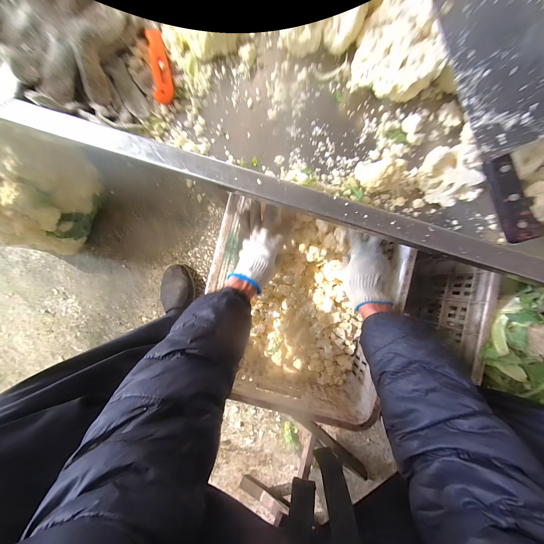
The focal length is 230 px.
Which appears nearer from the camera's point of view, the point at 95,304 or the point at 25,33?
the point at 25,33

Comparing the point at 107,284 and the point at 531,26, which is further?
the point at 107,284

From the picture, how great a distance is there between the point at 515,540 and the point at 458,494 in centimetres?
4.7

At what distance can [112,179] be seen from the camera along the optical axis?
723 millimetres

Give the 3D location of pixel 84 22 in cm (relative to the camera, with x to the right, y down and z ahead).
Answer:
(-22.7, -30.3, 27.8)

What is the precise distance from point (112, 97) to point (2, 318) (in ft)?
2.883

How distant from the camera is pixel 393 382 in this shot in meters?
0.302

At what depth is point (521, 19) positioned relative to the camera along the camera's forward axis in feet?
0.786

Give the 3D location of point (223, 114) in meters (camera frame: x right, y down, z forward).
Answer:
(-0.068, -0.221, 0.321)

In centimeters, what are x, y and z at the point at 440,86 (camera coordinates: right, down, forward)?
(23.2, -25.5, 31.6)

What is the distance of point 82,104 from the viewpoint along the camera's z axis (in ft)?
0.979

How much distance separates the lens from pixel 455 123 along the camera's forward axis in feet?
1.002

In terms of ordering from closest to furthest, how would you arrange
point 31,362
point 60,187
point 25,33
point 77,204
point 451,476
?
point 451,476 < point 25,33 < point 60,187 < point 77,204 < point 31,362

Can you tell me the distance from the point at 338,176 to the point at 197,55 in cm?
25.4

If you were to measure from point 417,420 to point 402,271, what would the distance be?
251mm

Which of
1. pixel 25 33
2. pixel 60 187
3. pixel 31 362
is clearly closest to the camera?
pixel 25 33

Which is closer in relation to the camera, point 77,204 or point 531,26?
point 531,26

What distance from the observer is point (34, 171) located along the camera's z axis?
511mm

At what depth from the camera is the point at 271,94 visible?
0.320 meters

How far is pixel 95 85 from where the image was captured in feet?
0.951

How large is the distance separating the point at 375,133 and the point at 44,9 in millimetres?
428

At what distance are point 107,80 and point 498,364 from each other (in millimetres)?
755

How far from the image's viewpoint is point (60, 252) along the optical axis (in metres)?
0.663
